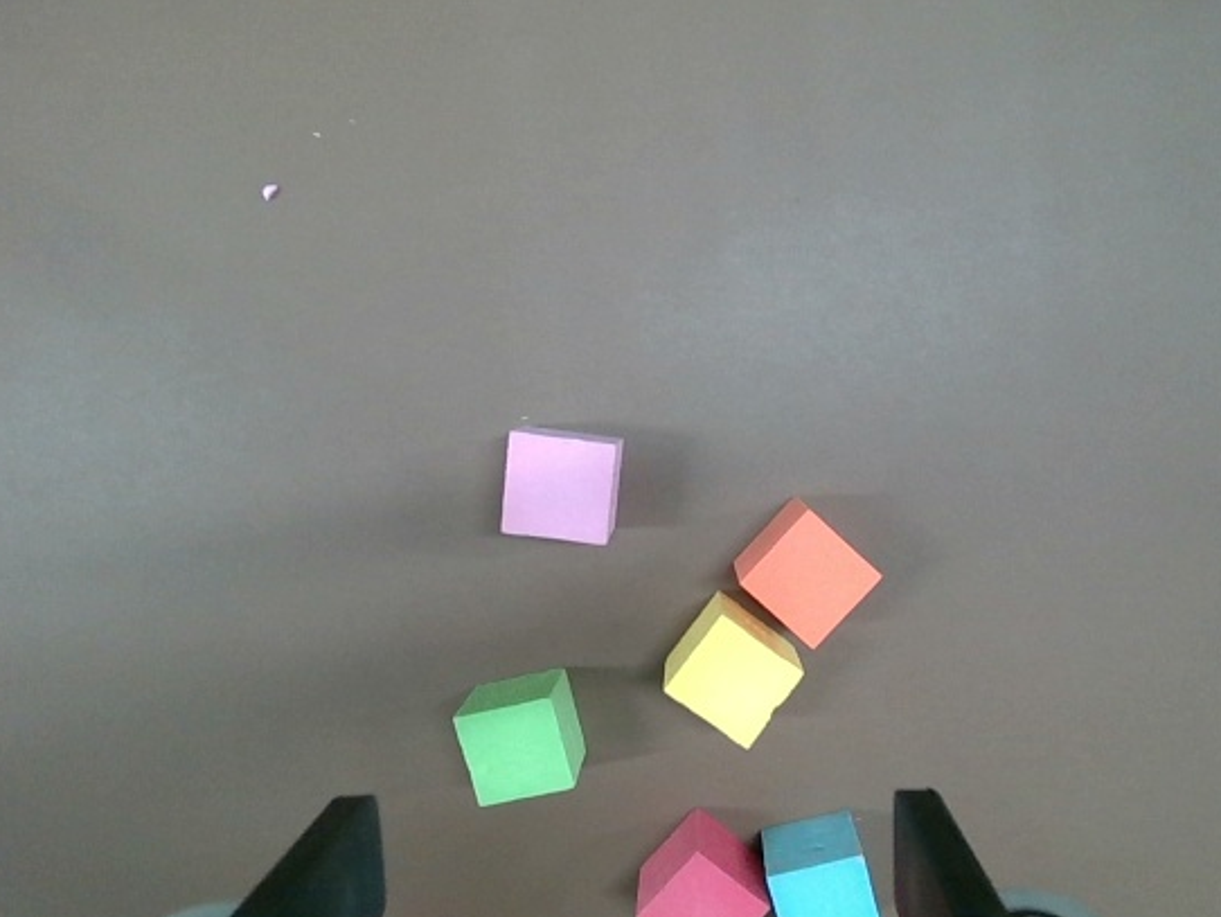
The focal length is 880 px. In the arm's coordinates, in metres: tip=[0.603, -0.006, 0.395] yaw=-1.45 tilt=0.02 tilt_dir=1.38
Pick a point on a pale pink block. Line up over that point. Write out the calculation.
Pale pink block: at (564, 476)
Going straight down, the gripper lands at: (688, 511)
Error right in the image ≈ -0.069 m
Error up in the image ≈ 0.029 m
Image right, in the arm's axes = (cos(yaw), sin(yaw)) = (cos(-1.45), sin(-1.45)) = (0.121, -0.993)
Image up, in the arm's axes = (-sin(yaw), cos(yaw)) = (0.993, 0.121)
Move = error right × image right + error up × image up = -0.069 × (0.121, -0.993) + 0.029 × (0.993, 0.121) = (0.020, 0.072) m
Target = tip + move = (0.603, -0.006) + (0.020, 0.072) = (0.623, 0.066) m
Length of the move = √(0.020² + 0.072²) = 0.075 m
Already lined up (within 0.02 m)? 0.075 ≥ 0.02, so no
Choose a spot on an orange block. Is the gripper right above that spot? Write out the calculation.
Orange block: at (798, 566)
Going straight down, the gripper lands at: (688, 511)
Error right in the image ≈ 0.064 m
Error up in the image ≈ -0.025 m
Image right, in the arm's axes = (cos(yaw), sin(yaw)) = (cos(-1.45), sin(-1.45)) = (0.121, -0.993)
Image up, in the arm's axes = (-sin(yaw), cos(yaw)) = (0.993, 0.121)
Move = error right × image right + error up × image up = 0.064 × (0.121, -0.993) + (-0.025) × (0.993, 0.121) = (-0.017, -0.067) m
Target = tip + move = (0.603, -0.006) + (-0.017, -0.067) = (0.586, -0.073) m
Length of the move = √((-0.017)² + (-0.067)²) = 0.069 m
Lined up (within 0.02 m)? 0.069 ≥ 0.02, so no
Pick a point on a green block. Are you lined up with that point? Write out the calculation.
Green block: at (519, 728)
Going straight down, the gripper lands at: (688, 511)
Error right in the image ≈ -0.099 m
Error up in the image ≈ -0.121 m
Image right, in the arm's axes = (cos(yaw), sin(yaw)) = (cos(-1.45), sin(-1.45)) = (0.121, -0.993)
Image up, in the arm's axes = (-sin(yaw), cos(yaw)) = (0.993, 0.121)
Move = error right × image right + error up × image up = -0.099 × (0.121, -0.993) + (-0.121) × (0.993, 0.121) = (-0.132, 0.084) m
Target = tip + move = (0.603, -0.006) + (-0.132, 0.084) = (0.471, 0.078) m
Length of the move = √((-0.132)² + 0.084²) = 0.156 m
Lined up (within 0.02 m)? 0.156 ≥ 0.02, so no
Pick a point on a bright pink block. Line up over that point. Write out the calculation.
Bright pink block: at (703, 882)
Going straight down, the gripper lands at: (688, 511)
Error right in the image ≈ 0.008 m
Error up in the image ≈ -0.221 m
Image right, in the arm's axes = (cos(yaw), sin(yaw)) = (cos(-1.45), sin(-1.45)) = (0.121, -0.993)
Image up, in the arm's axes = (-sin(yaw), cos(yaw)) = (0.993, 0.121)
Move = error right × image right + error up × image up = 0.008 × (0.121, -0.993) + (-0.221) × (0.993, 0.121) = (-0.218, -0.035) m
Target = tip + move = (0.603, -0.006) + (-0.218, -0.035) = (0.385, -0.041) m
Length of the move = √((-0.218)² + (-0.035)²) = 0.221 m
Already lined up (within 0.02 m)? 0.221 ≥ 0.02, so no
